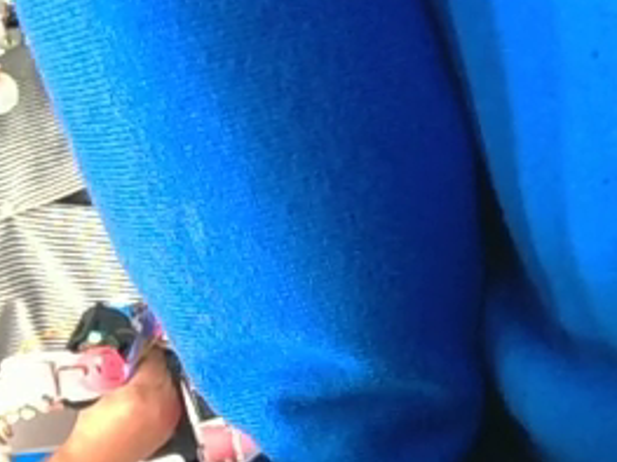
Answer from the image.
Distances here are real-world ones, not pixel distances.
The vector from the spot at pixel 484,146 to the spot at pixel 442,99 has a length of 0.007 metres.
The spot at pixel 324,418 lies at a distance from the spot at pixel 437,291 of about 0.017 metres.
In camera coordinates, the spot at pixel 442,99 has a depth of 0.096 metres.
The estimated depth of the spot at pixel 348,296 from the camera is 0.091 metres.
From the spot at pixel 348,296 to the spot at pixel 275,432 it is 0.017 metres.
From the lens, the spot at pixel 484,146 is about 0.097 metres away.
